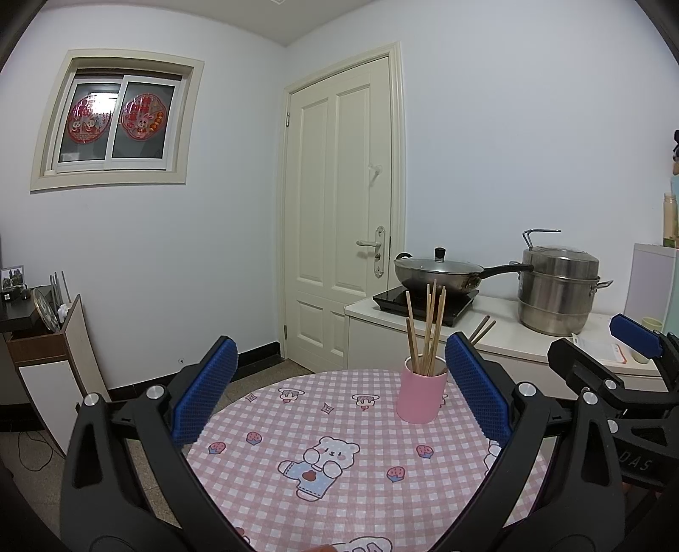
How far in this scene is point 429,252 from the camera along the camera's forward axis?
1130 millimetres

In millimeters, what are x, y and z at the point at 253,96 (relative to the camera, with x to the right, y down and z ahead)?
(-620, -1158, 1500)

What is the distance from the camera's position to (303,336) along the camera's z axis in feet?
5.758

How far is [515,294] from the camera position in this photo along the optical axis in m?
0.894

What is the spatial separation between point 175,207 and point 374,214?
44.20 inches

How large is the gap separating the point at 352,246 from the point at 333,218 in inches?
8.13

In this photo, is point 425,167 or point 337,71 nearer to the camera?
point 425,167

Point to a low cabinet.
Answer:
[47, 361]

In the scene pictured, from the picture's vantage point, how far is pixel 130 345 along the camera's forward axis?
1094 mm

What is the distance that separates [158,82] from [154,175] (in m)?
0.654

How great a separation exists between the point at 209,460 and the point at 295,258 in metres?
1.490

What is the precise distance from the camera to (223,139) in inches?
55.91

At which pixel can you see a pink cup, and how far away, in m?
[420,396], 0.378 m

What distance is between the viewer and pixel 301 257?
1.685 metres

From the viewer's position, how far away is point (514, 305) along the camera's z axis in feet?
2.700

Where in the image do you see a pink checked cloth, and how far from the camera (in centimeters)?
[339,446], 33.9 centimeters

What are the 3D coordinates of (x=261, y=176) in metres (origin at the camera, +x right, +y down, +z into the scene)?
(-0.547, -0.583, 1.674)

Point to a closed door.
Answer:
(339, 221)

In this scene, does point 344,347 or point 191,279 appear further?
point 191,279

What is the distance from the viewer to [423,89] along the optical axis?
1029 mm
